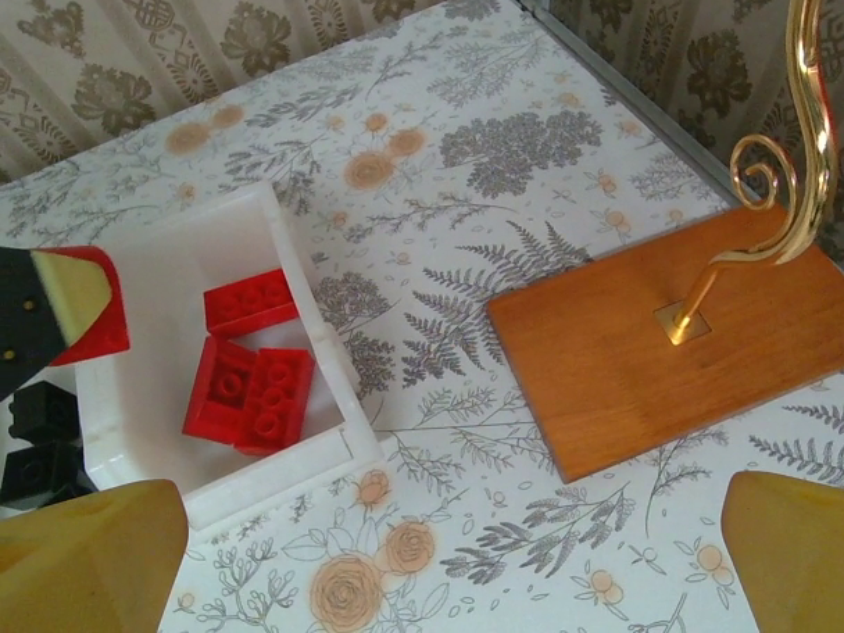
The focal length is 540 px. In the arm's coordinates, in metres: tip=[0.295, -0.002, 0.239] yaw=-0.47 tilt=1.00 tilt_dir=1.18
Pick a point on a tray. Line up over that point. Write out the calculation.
Tray: pixel (326, 369)
Going straight down, the gripper lands at: (508, 591)
Error right in the image ≈ -0.082 m
Error up in the image ≈ 0.097 m
Image right, in the arm's axes = (cos(yaw), sin(yaw)) = (cos(-0.47), sin(-0.47)) = (0.892, -0.453)
Image up, in the arm's axes = (-sin(yaw), cos(yaw)) = (0.453, 0.892)
Move = error right × image right + error up × image up = -0.082 × (0.892, -0.453) + 0.097 × (0.453, 0.892) = (-0.029, 0.124) m
Goal = tip + move = (0.295, -0.002) + (-0.029, 0.124) = (0.266, 0.122) m
Distance to move = √((-0.029)² + 0.124²) = 0.127 m
Lined up before the move (within 0.02 m)? 0.127 ≥ 0.02, so no
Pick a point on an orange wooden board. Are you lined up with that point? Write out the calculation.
Orange wooden board: pixel (694, 335)
Going straight down, the gripper lands at: (508, 591)
Error right in the image ≈ 0.122 m
Error up in the image ≈ 0.131 m
Image right, in the arm's axes = (cos(yaw), sin(yaw)) = (cos(-0.47), sin(-0.47)) = (0.892, -0.453)
Image up, in the arm's axes = (-sin(yaw), cos(yaw)) = (0.453, 0.892)
Move = error right × image right + error up × image up = 0.122 × (0.892, -0.453) + 0.131 × (0.453, 0.892) = (0.168, 0.062) m
Goal = tip + move = (0.295, -0.002) + (0.168, 0.062) = (0.463, 0.060) m
Distance to move = √(0.168² + 0.062²) = 0.179 m
Lined up (within 0.02 m)? 0.179 ≥ 0.02, so no
